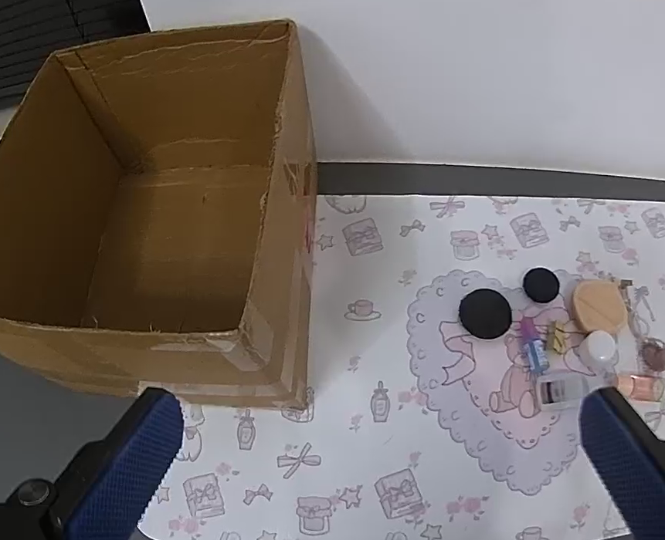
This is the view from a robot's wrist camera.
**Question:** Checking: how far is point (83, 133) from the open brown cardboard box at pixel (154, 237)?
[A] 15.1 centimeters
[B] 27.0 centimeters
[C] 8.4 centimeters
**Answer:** A

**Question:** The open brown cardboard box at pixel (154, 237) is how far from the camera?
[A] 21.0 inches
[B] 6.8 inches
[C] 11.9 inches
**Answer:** A

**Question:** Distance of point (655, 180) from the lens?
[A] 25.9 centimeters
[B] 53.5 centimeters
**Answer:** B

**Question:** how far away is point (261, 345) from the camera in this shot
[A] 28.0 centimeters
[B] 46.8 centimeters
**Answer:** A

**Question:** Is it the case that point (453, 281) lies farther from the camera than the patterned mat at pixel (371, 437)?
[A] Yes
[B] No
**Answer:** A

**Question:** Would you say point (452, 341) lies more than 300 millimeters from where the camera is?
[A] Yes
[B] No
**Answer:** A

